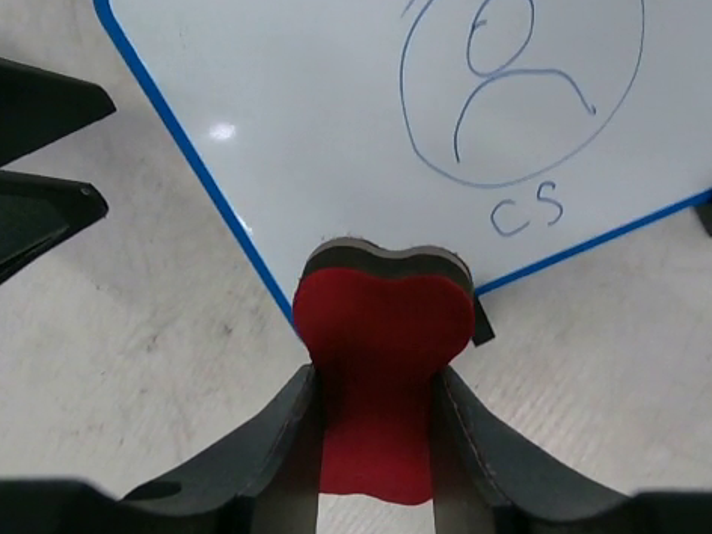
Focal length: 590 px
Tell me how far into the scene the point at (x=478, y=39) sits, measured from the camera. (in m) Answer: 0.259 m
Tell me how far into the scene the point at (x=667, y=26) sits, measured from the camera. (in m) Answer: 0.266 m
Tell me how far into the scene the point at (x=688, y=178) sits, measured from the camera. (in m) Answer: 0.306 m
